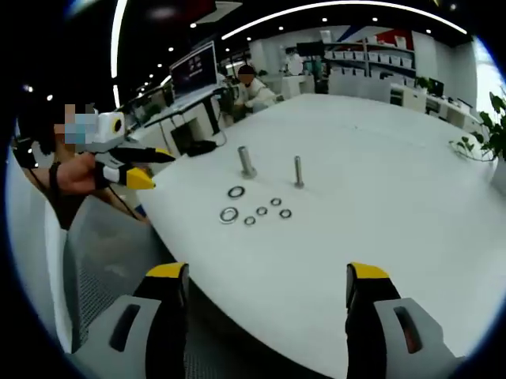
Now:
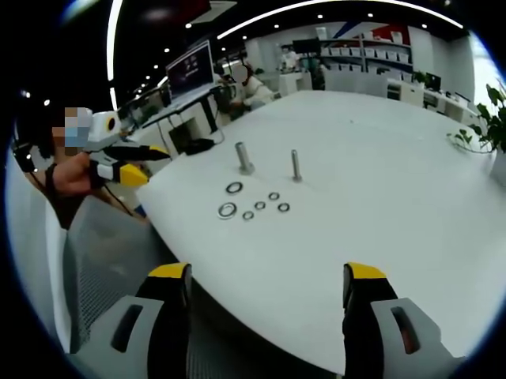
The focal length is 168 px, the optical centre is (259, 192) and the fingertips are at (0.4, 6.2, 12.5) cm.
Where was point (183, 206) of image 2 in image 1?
[183, 208]
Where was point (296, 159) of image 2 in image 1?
[299, 166]
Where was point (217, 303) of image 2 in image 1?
[216, 308]
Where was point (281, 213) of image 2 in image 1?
[283, 220]
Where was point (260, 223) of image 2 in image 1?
[262, 228]
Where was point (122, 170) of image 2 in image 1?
[128, 174]
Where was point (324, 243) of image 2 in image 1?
[325, 251]
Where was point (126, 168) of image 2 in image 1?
[133, 172]
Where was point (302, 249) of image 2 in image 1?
[303, 257]
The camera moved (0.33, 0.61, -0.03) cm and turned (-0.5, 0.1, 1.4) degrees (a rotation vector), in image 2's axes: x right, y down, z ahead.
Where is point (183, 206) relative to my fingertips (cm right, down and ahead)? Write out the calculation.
Match in image 1: (183, 208)
Lens distortion: small
Corrected for the turn = (183, 208) rotated by (0.5, -0.1, -1.4) degrees = (183, 208)
Shift in y = 208 - 206 = 2 px, too small to triangulate
Estimated depth: about 32.8 cm
Right of the camera: about -16.1 cm
Down from the camera: about 2.9 cm
From the fingertips = (right, down, depth) - fingertips = (-16.1, 2.9, 32.8) - (0.4, 6.2, 12.5) = (-16.5, -3.3, 20.3) cm
Would closing now pinch that exact spot? no
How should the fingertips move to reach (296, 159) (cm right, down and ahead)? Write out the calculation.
Match in image 1: (299, 166)
Lens distortion: small
Corrected for the turn = (299, 166) rotated by (0.5, -0.1, -1.4) degrees = (298, 164)
Shift in y = 164 - 159 = 5 px, too small to triangulate
Estimated depth: about 28.2 cm
Right of the camera: about 6.4 cm
Down from the camera: about -5.7 cm
From the fingertips = (right, down, depth) - fingertips = (6.4, -5.7, 28.2) - (0.4, 6.2, 12.5) = (6.0, -11.9, 15.7) cm
Would closing now pinch that exact spot? no
